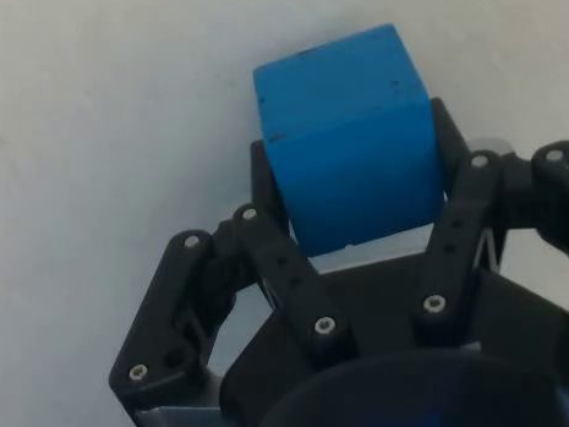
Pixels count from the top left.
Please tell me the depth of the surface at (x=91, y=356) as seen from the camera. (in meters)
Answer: approx. 0.380 m
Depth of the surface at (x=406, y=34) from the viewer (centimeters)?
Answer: approx. 29.2 cm
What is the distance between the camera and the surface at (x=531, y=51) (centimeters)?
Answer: approx. 30.1 cm
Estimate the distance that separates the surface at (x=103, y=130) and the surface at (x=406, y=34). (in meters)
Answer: approx. 0.126 m
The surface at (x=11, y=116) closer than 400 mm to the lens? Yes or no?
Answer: yes
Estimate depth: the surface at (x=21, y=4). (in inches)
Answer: approx. 10.7 in
